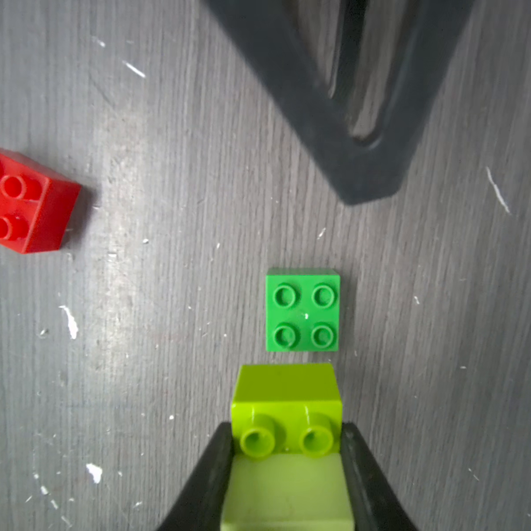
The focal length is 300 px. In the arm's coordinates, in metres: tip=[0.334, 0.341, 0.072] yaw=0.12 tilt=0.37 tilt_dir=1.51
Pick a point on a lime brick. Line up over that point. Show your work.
Lime brick: at (288, 493)
Spot straight below the gripper: (300, 437)
Gap right in the picture ≈ -0.004 m
Gap up in the picture ≈ -0.002 m
Picture right, in the arm's axes = (cos(yaw), sin(yaw)) = (cos(0.12), sin(0.12)) = (0.993, 0.120)
Picture up, in the arm's axes = (-sin(yaw), cos(yaw)) = (-0.120, 0.993)
Move = gap right × picture right + gap up × picture up = -0.004 × (0.993, 0.120) + (-0.002) × (-0.120, 0.993) = (-0.004, -0.002) m
Target = tip + move = (0.334, 0.341) + (-0.004, -0.002) = (0.330, 0.339) m
Distance to move = √((-0.004)² + (-0.002)²) = 0.004 m
Lined up to begin with (within 0.02 m)? 0.004 < 0.02, so yes
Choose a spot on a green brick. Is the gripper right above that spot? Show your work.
Green brick: at (302, 292)
Spot straight below the gripper: (300, 437)
Gap right in the picture ≈ 0.003 m
Gap up in the picture ≈ 0.037 m
Picture right, in the arm's axes = (cos(yaw), sin(yaw)) = (cos(0.12), sin(0.12)) = (0.993, 0.120)
Picture up, in the arm's axes = (-sin(yaw), cos(yaw)) = (-0.120, 0.993)
Move = gap right × picture right + gap up × picture up = 0.003 × (0.993, 0.120) + 0.037 × (-0.120, 0.993) = (-0.001, 0.037) m
Target = tip + move = (0.334, 0.341) + (-0.001, 0.037) = (0.333, 0.378) m
Distance to move = √((-0.001)² + 0.037²) = 0.037 m
Lined up (within 0.02 m)? 0.037 ≥ 0.02, so no
